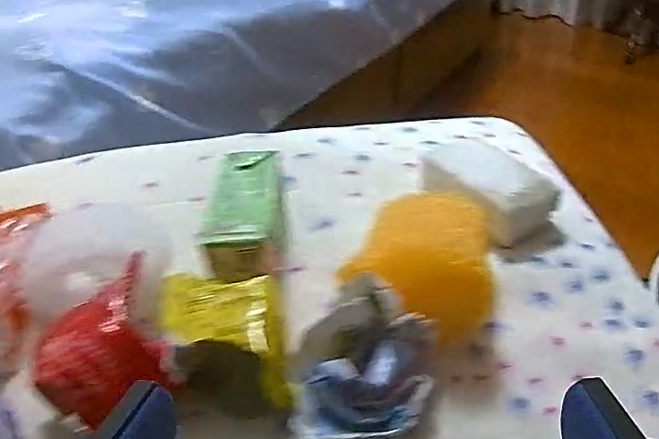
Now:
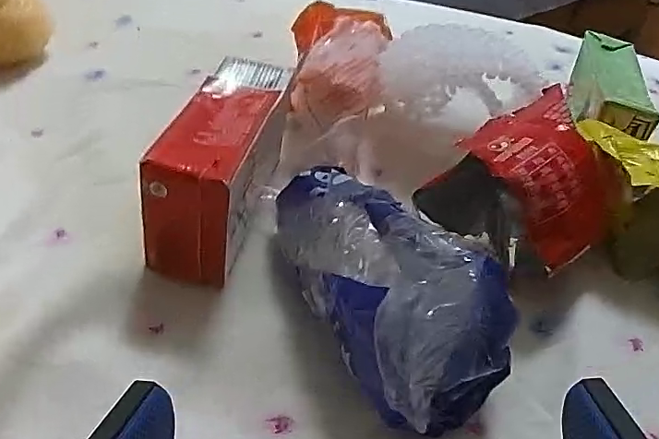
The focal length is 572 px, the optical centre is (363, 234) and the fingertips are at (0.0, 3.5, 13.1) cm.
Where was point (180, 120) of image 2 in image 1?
out of view
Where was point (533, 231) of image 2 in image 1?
[81, 415]
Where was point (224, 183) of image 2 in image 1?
out of view
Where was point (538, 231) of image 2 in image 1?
[83, 414]
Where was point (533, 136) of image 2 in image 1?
[81, 328]
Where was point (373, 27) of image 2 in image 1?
[33, 221]
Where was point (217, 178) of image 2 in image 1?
out of view
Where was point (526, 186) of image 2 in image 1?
[59, 384]
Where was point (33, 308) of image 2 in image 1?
out of view
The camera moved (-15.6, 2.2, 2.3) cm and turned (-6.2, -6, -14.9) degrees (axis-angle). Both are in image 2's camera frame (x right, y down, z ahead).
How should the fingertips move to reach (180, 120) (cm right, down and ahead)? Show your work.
Same point in image 1: out of view, so can't triangulate
Depth: about 18.6 cm
Right of the camera: about -6.3 cm
Down from the camera: about -3.9 cm
Offset = (right, down, depth) - fingertips = (-6.3, -3.9, 18.6) - (0.0, 3.5, 13.1) = (-6.3, -7.4, 5.5) cm
Between the fingers? no
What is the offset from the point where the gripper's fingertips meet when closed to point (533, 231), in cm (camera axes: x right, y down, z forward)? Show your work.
Same point in image 1: (81, 415)
Lens distortion: too large to triangulate
Depth: about 18.4 cm
Right of the camera = (x - centre x) * depth / focal length = (533 - 363) * 18.4 / 572 = 5.5 cm
Down from the camera = (y - centre y) * depth / focal length = (231 - 234) * 18.4 / 572 = -0.1 cm
Offset = (right, down, depth) - fingertips = (5.5, -0.1, 18.4) - (0.0, 3.5, 13.1) = (5.5, -3.6, 5.3) cm
Between the fingers? no
